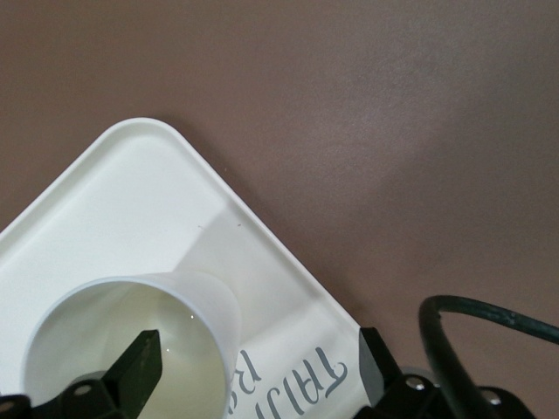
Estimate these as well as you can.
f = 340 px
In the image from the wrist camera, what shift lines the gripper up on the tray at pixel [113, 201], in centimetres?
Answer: 9.3 centimeters to the left, 6.0 centimeters up
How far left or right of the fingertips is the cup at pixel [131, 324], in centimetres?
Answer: 7.2 centimeters to the left
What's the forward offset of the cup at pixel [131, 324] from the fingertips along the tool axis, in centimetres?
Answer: 2.2 centimeters
